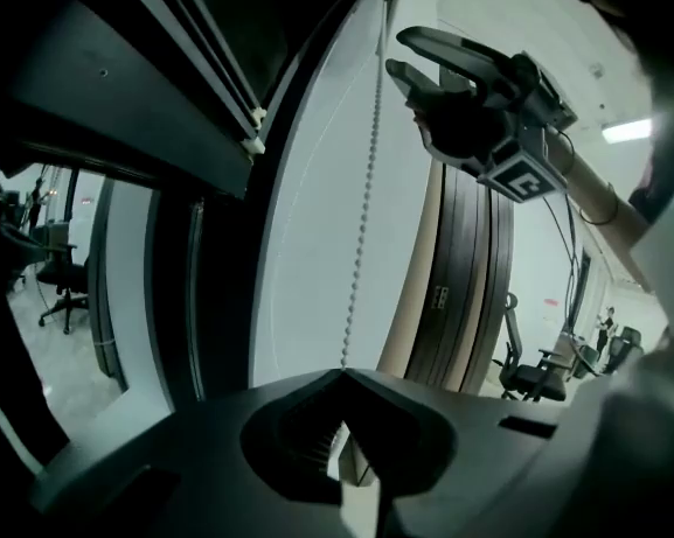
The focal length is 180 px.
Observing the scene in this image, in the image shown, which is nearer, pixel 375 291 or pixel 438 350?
pixel 375 291

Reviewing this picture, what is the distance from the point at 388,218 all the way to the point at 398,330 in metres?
0.249

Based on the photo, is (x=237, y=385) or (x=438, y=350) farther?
(x=438, y=350)

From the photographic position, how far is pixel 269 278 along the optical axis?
297mm

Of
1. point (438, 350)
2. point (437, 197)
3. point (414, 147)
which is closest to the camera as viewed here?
point (414, 147)

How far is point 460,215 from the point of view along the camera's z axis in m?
0.373

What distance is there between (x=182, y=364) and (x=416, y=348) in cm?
57.0

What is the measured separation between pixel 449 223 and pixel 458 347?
387 millimetres

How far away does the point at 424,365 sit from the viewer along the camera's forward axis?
41.2 cm

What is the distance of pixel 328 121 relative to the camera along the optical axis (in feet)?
0.872

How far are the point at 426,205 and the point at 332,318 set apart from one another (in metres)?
0.305

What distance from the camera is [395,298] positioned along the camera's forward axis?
0.316 m

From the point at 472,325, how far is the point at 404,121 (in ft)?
2.014

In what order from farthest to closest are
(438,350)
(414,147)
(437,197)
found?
(438,350)
(437,197)
(414,147)

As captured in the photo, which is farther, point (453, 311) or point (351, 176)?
point (453, 311)

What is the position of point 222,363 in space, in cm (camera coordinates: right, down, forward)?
(-24.3, 19.6, 30.3)

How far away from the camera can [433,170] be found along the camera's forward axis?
0.336 meters

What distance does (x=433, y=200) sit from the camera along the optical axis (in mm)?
348

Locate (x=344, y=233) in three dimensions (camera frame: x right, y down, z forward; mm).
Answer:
(12, -59, 295)

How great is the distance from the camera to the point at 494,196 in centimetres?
46.7

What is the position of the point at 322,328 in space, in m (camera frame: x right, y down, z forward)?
(-0.026, 0.112, 0.317)

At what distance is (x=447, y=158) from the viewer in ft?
0.500

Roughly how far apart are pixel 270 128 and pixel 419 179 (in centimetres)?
27.0
